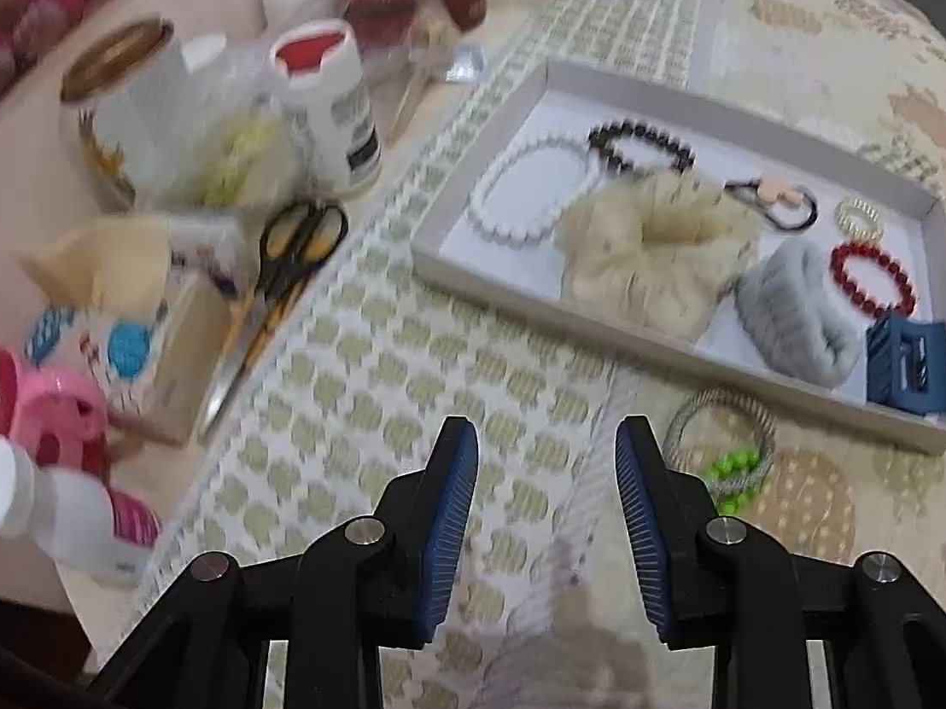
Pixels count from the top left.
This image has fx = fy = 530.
<question>Which side of the tissue box at pixel 147,313 do I nudge, right or left, so it ends up closer to the middle of the image?
A: right
B: left</question>
<answer>B</answer>
<question>In an upside-down mirrored copy of this picture, flipped only top to bottom, which half holds the cream scrunchie at pixel 646,253: right or left?
A: left
B: right</question>
<answer>B</answer>
